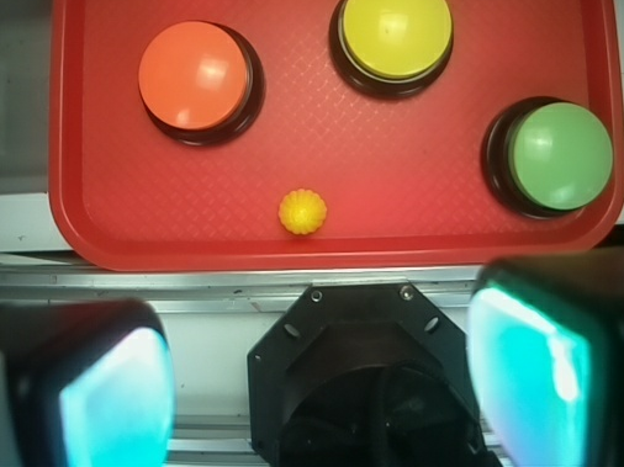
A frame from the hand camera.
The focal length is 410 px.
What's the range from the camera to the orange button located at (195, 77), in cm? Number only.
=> 24.9
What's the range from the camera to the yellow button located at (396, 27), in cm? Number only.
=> 25.1
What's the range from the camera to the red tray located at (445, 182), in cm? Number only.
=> 28.3
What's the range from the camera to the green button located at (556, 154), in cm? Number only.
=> 25.0
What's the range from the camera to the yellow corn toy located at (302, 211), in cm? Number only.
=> 26.3
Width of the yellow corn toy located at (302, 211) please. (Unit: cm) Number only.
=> 3.1
